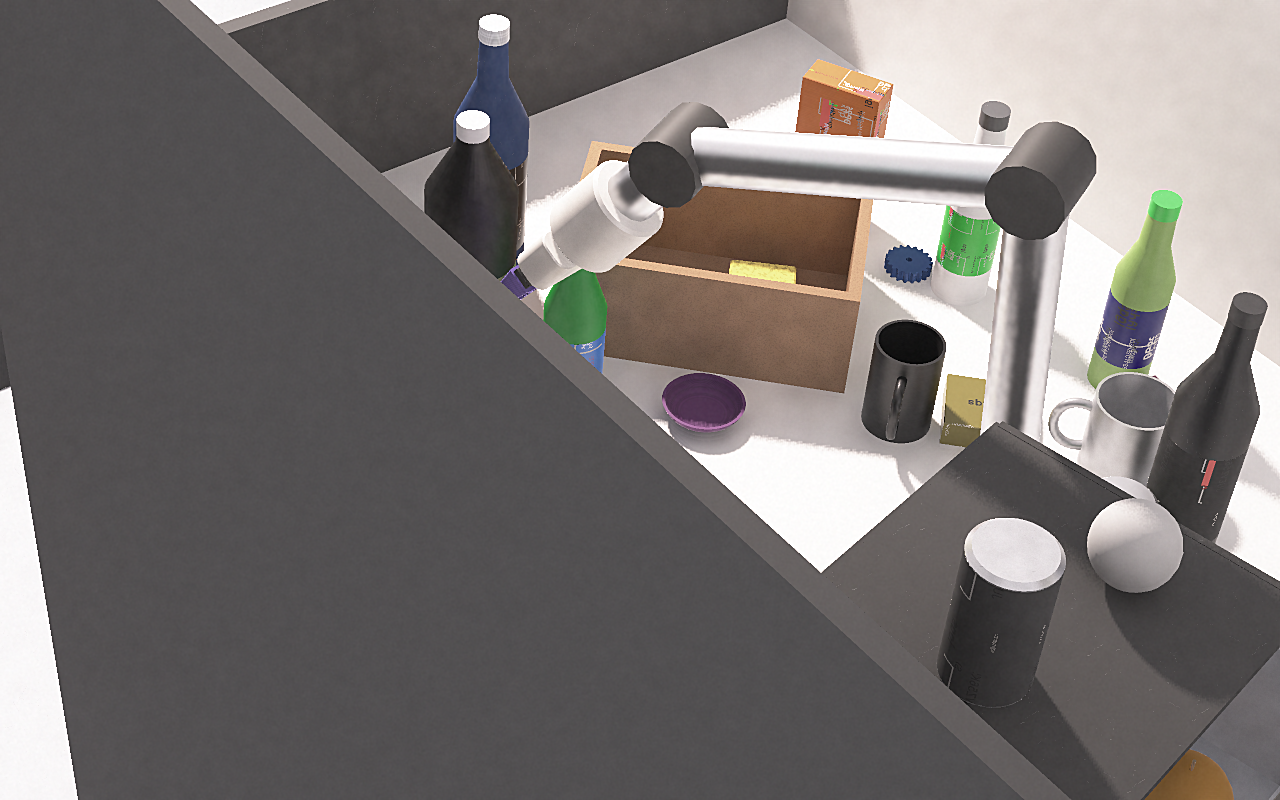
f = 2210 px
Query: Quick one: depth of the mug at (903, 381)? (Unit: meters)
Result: Looking through the camera, the mug at (903, 381) is about 2.12 meters away.
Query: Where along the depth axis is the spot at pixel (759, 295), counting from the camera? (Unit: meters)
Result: The depth of the spot at pixel (759, 295) is 2.17 meters.
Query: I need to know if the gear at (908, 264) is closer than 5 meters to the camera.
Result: yes
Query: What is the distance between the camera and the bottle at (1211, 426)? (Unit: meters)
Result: In this image, the depth of the bottle at (1211, 426) is roughly 1.95 meters.
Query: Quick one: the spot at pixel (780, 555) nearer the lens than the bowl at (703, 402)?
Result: yes
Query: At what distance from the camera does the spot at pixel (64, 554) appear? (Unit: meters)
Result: The depth of the spot at pixel (64, 554) is 2.40 meters.
